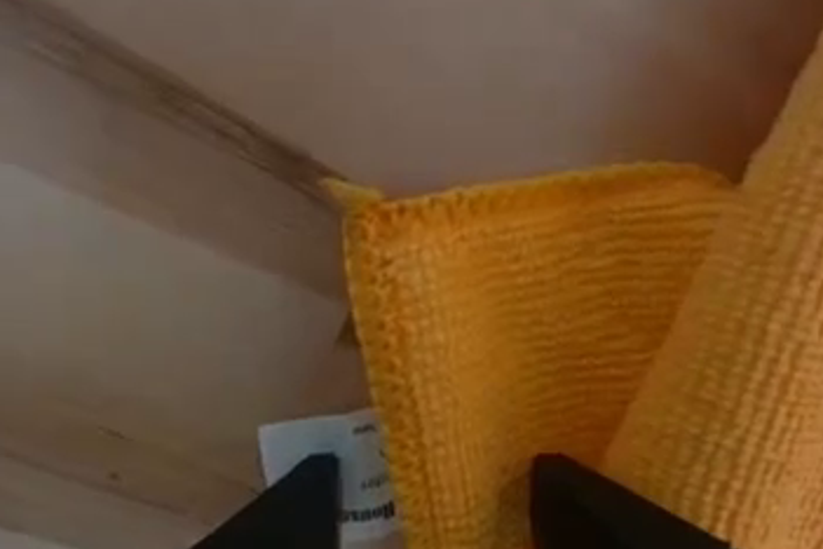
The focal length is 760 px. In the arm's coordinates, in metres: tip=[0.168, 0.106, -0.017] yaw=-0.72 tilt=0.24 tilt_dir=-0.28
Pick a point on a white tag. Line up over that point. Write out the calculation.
White tag: pixel (364, 468)
Spot straight below the gripper: (446, 493)
Gap right in the picture ≈ -0.012 m
Gap up in the picture ≈ 0.005 m
Picture right, in the arm's axes = (cos(yaw), sin(yaw)) = (cos(-0.72), sin(-0.72)) = (0.752, -0.659)
Picture up, in the arm's axes = (-sin(yaw), cos(yaw)) = (0.659, 0.752)
Move = gap right × picture right + gap up × picture up = -0.012 × (0.752, -0.659) + 0.005 × (0.659, 0.752) = (-0.006, 0.012) m
Goal = tip + move = (0.168, 0.106) + (-0.006, 0.012) = (0.162, 0.118) m
Length of the move = √((-0.006)² + 0.012²) = 0.013 m
Lined up to begin with (within 0.02 m)? 0.013 < 0.02, so yes
